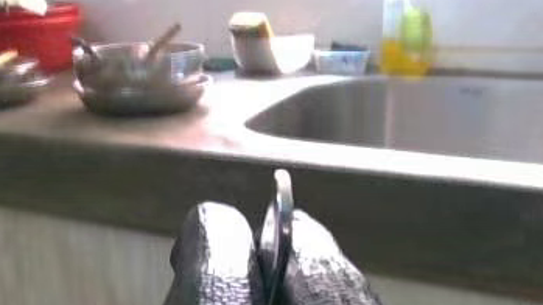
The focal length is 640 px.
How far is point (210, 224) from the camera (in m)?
0.088
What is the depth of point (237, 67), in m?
1.037
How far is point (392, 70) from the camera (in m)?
0.924
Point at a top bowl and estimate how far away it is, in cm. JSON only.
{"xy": [122, 69], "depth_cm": 66.6}
